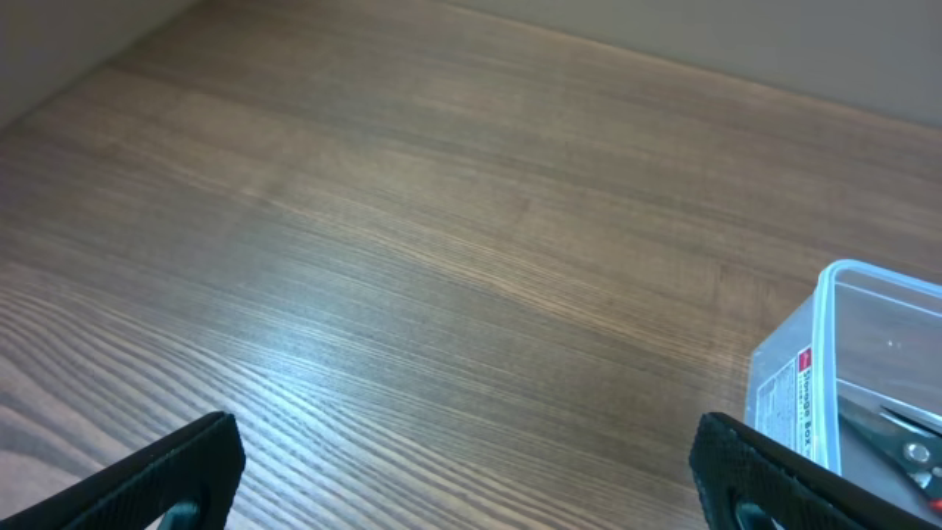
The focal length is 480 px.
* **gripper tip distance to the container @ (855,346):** 34 cm
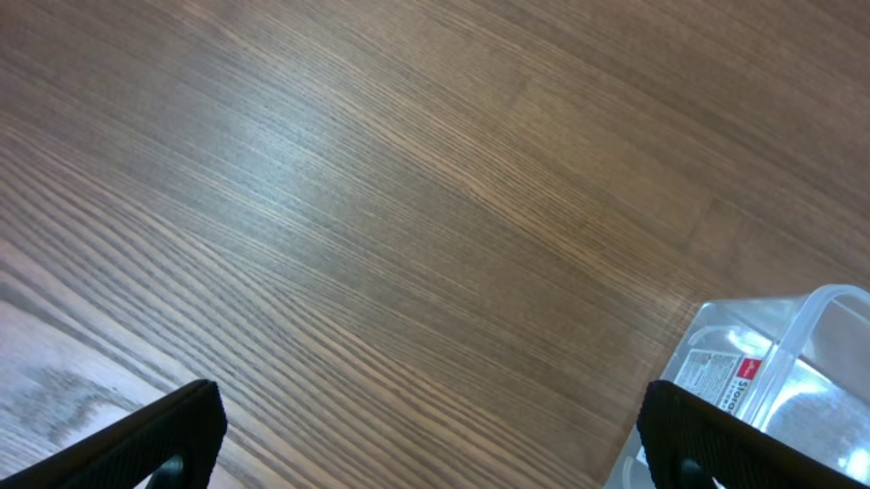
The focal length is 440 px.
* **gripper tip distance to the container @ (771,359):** 21 cm
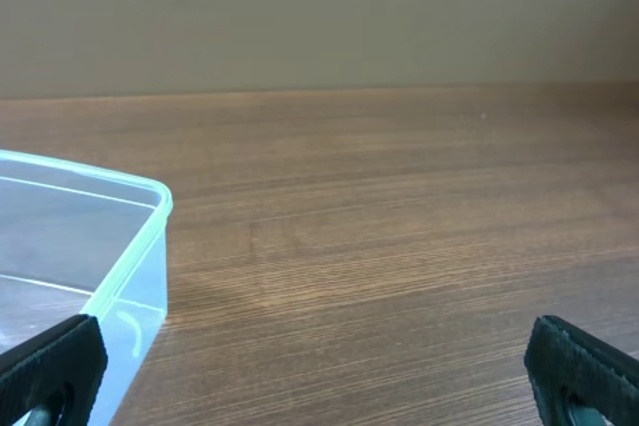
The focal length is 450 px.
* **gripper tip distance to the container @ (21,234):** 27 cm
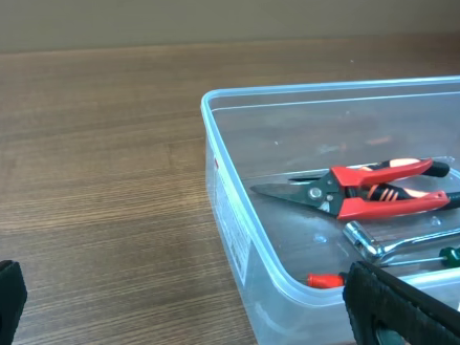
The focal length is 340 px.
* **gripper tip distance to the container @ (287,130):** 25 cm
